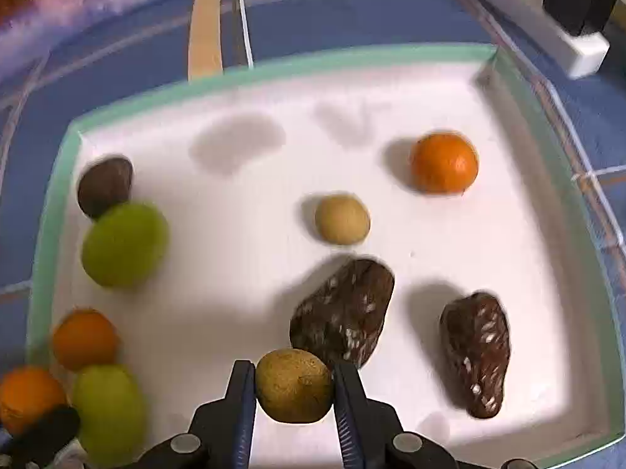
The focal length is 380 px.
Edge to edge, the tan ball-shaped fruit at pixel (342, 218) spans 0.03 meters.
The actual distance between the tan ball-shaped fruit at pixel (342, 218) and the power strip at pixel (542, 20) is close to 0.24 meters.
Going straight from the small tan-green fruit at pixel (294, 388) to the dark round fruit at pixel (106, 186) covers 0.16 meters.
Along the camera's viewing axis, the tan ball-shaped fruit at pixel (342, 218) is 0.17 meters out.
